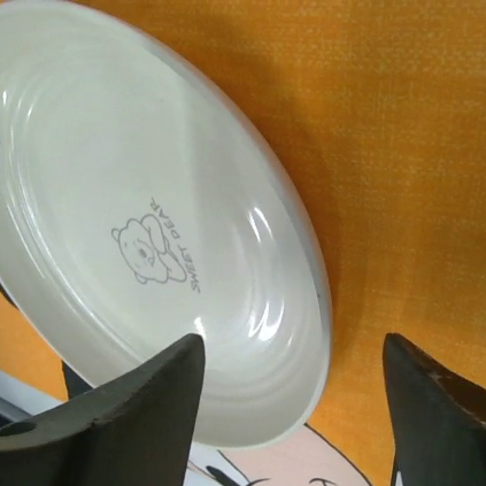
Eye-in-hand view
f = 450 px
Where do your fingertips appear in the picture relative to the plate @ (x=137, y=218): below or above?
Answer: below
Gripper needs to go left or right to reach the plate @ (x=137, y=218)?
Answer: left
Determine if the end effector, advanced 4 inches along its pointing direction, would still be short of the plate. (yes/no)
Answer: no
